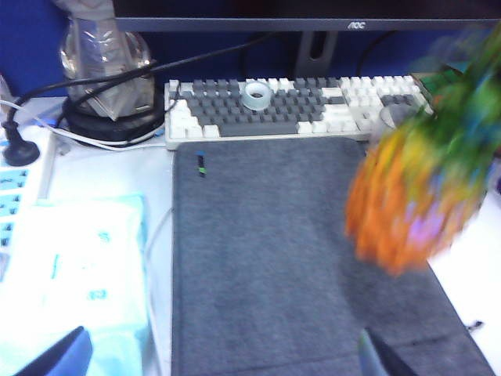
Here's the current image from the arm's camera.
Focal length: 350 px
If the end effector travels 13 centimeters straight along where it's pointed, does it stop short of the power strip near [23, 184]? (Y/N)
Answer: Y
Right or left: which way to slide the gripper toward the power strip near [23, 184]?
Answer: For the power strip near [23, 184], it's left.
